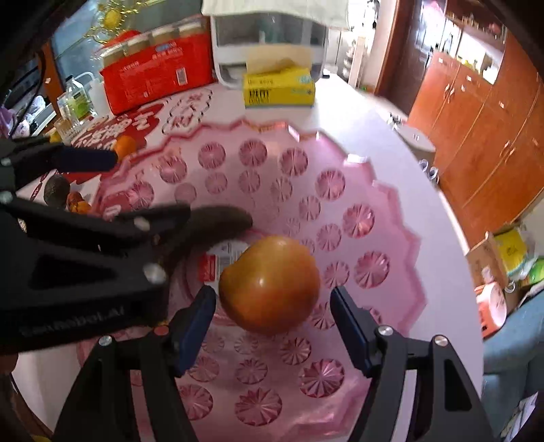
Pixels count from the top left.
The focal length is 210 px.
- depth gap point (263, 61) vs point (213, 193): 3.3 inches
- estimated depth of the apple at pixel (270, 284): 4.2 inches
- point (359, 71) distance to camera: 82.7 inches
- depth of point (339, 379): 3.8 inches
